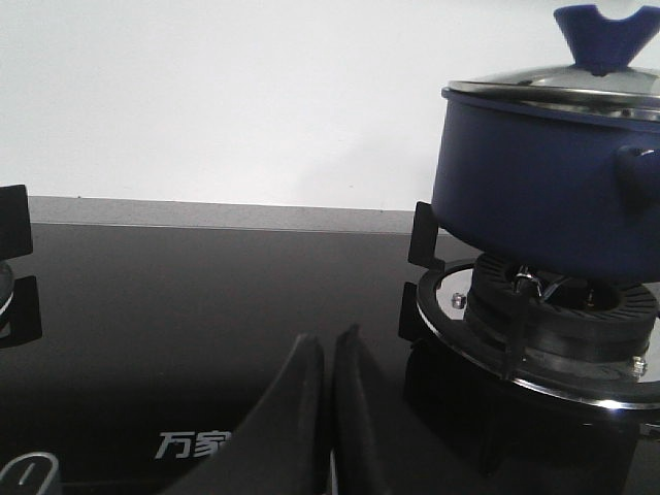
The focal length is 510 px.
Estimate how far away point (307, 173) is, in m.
0.56
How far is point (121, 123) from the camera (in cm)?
51.9
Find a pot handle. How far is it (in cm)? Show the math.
Location: (637, 164)
Endpoints: (637, 147), (637, 199)
Apparent size = 199 - 147 = 52 px
Physical size ≈ 2.4 cm
Depth = focal length * physical size / apparent size = 510 * 2.4 / 52 = 23.5 cm
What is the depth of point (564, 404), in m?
0.27
